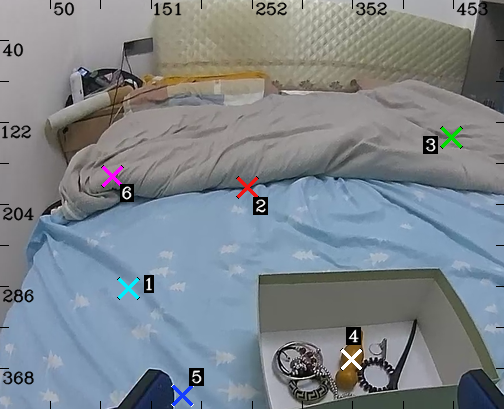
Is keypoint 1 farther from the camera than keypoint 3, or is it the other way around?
keypoint 3
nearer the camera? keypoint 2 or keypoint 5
keypoint 5
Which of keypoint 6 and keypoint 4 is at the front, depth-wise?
keypoint 4
